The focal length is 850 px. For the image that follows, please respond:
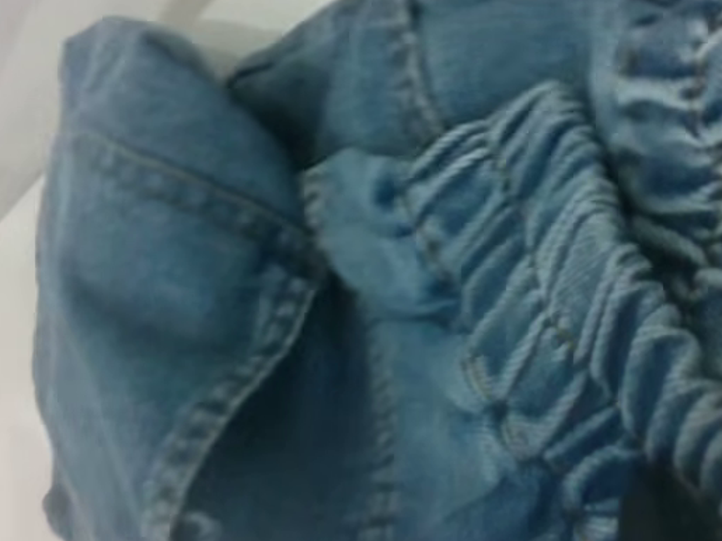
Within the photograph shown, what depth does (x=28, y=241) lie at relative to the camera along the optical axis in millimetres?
603

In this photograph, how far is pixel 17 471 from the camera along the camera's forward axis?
0.655m

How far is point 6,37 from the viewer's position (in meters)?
0.485

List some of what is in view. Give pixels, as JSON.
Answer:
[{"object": "ruched elastic waistband", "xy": [603, 306]}]

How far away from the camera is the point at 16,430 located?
0.660m

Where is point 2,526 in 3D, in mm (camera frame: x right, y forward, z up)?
(-288, 694, -206)

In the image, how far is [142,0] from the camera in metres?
0.451

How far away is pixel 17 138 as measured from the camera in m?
0.629

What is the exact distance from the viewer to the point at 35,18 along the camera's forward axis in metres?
0.467

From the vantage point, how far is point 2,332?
695 millimetres

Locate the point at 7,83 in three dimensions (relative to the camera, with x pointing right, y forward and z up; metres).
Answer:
(-0.218, 0.543, 0.115)
